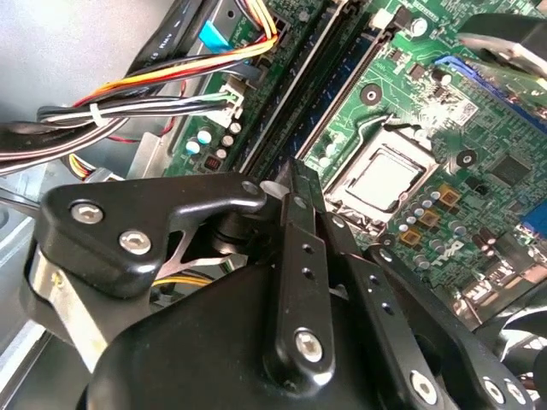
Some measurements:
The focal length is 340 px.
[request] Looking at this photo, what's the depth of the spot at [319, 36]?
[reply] The spot at [319, 36] lies at roughly 14.5 cm from the camera.
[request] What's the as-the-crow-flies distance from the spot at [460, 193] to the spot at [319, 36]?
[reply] The vector from the spot at [460, 193] to the spot at [319, 36] has a length of 13.7 cm.
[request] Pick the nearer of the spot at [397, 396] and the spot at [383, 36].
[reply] The nearer to the camera, of the spot at [397, 396] and the spot at [383, 36], is the spot at [397, 396].
